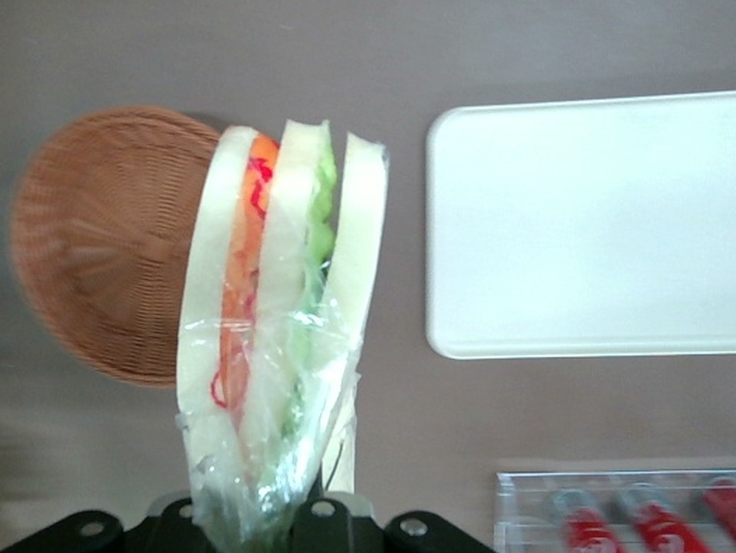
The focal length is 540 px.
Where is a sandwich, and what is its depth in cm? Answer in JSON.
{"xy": [283, 312], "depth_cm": 14.1}
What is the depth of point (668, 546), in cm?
53.9
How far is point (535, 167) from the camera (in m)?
0.540
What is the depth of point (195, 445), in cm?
13.3
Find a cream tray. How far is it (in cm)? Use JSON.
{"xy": [589, 221], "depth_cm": 55.0}
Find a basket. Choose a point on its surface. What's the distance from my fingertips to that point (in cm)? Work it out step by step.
Where the fingertips would meet: at (272, 465), depth ≈ 16.3 cm
Basket: at (101, 242), depth ≈ 60.2 cm
Ahead = object depth - fingertip depth = 60.2 - 16.3 = 43.9 cm
Right of the fingertips ≈ -22.3 cm
Down from the fingertips ≈ -10.6 cm
Distance = sqrt(ahead^2 + right^2 + down^2) = sqrt(43.9^2 + (-22.3)^2 + (-10.6)^2) = 50.4 cm
